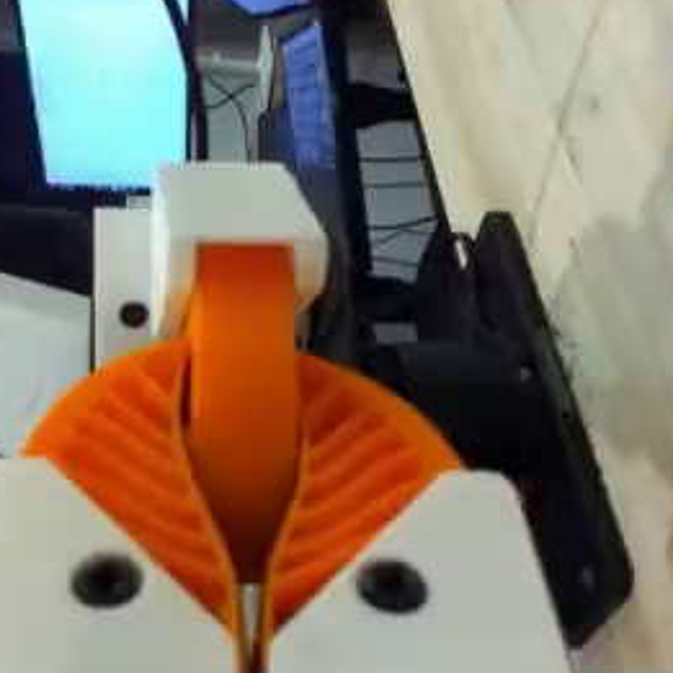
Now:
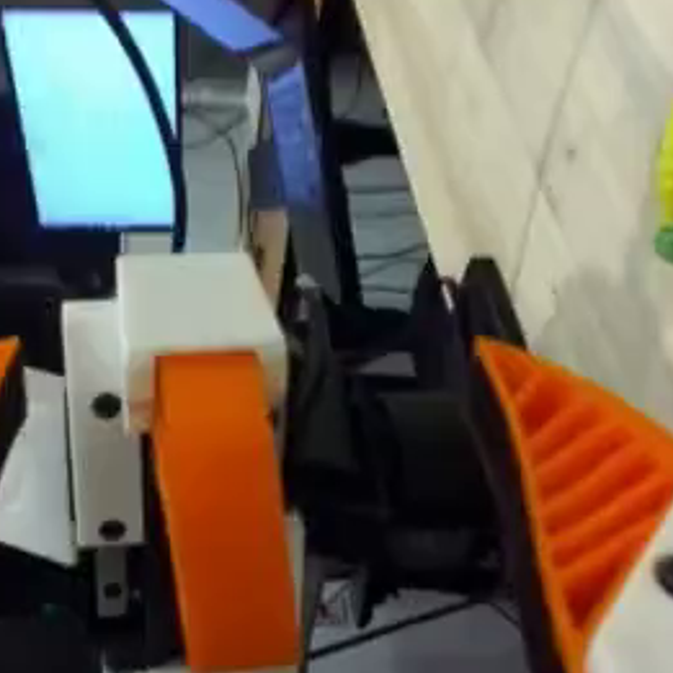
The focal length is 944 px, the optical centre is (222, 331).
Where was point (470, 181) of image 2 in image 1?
[489, 136]
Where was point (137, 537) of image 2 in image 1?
hidden
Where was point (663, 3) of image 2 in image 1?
out of view
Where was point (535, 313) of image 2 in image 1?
[550, 265]
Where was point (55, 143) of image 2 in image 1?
[63, 101]
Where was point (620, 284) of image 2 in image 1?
[639, 232]
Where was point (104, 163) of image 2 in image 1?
[111, 122]
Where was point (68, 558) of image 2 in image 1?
hidden
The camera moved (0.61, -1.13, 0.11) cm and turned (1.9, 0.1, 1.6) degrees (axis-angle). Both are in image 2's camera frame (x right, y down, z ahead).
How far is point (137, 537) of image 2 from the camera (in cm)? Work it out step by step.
Match in image 1: hidden, so can't triangulate
Depth ≈ 26.3 cm
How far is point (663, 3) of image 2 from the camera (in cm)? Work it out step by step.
Match in image 1: out of view, so can't triangulate
Depth ≈ 31.4 cm
